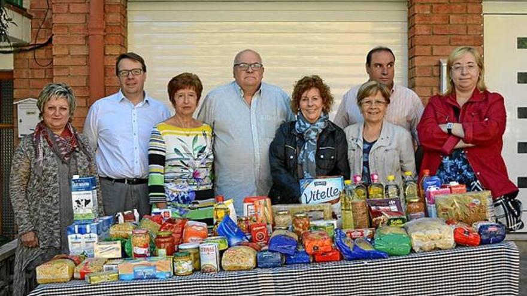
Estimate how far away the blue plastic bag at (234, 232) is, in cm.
286.1
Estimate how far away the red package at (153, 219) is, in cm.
314.6
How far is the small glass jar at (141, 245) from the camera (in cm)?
276.2
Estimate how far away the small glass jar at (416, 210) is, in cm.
309.4
